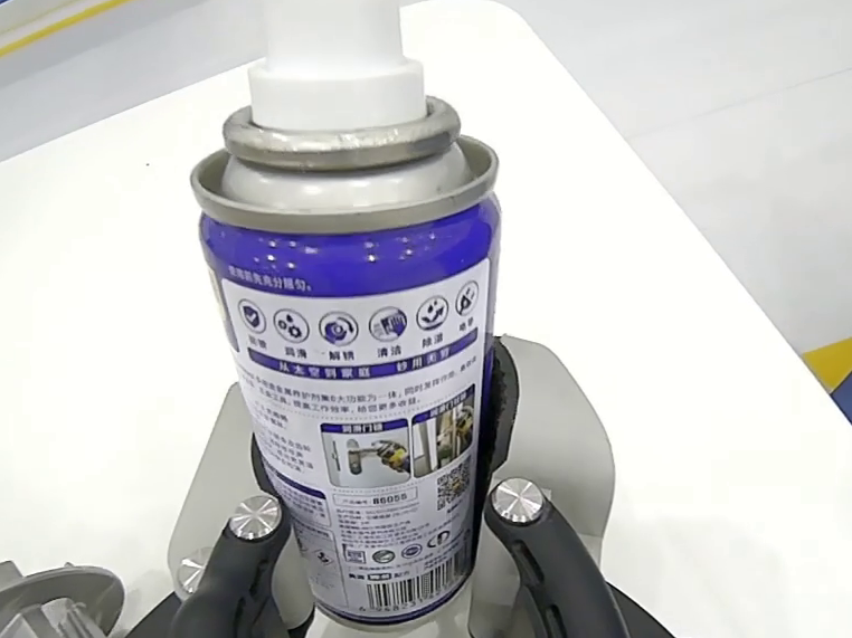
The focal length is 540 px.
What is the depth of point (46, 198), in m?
0.252
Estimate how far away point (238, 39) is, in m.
1.636
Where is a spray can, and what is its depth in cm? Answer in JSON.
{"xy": [347, 201], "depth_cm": 7.0}
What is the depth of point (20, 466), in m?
0.181
